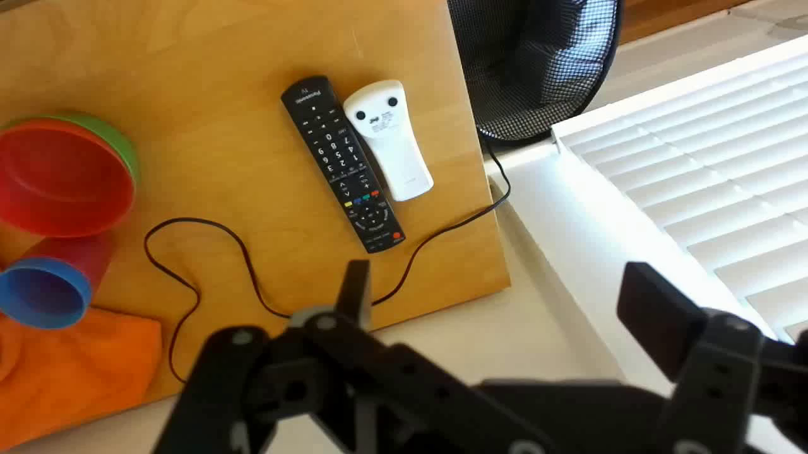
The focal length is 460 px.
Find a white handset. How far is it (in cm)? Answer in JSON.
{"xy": [392, 144], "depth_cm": 47.9}
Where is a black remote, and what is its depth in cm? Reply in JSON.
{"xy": [344, 166], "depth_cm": 48.6}
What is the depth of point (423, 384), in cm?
8.6
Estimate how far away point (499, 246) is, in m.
0.602
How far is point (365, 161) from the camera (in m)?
0.487
